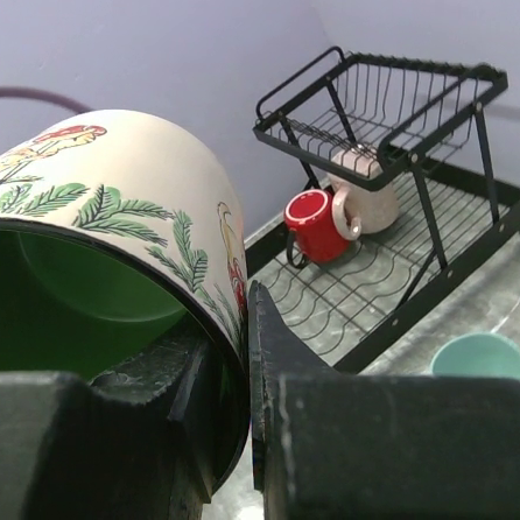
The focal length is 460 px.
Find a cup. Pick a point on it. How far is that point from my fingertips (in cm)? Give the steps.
Where the fingertips would meet: pixel (236, 295), depth ≈ 14.9 cm
Cup: pixel (322, 231), depth ≈ 69.6 cm
Forward = object depth - fingertip depth = 69.6 - 14.9 = 54.7 cm
Right of the fingertips ≈ 11.1 cm
Down from the fingertips ≈ -2.8 cm
Total distance = √(forward² + right² + down²) = √(54.7² + 11.1² + (-2.8)²) = 55.9 cm
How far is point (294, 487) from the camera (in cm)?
2.9
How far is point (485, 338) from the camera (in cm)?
49.4
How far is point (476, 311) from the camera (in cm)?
58.3
